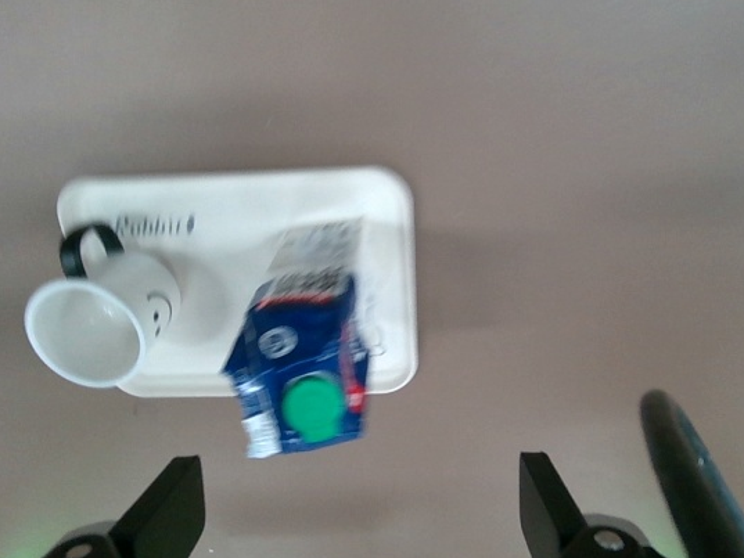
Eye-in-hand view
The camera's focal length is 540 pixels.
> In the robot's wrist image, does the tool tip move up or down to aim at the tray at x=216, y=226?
The gripper should go up.
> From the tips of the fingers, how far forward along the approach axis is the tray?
Looks like 31.9 centimeters.
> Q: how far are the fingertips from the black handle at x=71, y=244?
It measures 39.3 centimeters.
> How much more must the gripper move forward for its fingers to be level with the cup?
Close to 28.8 centimeters.
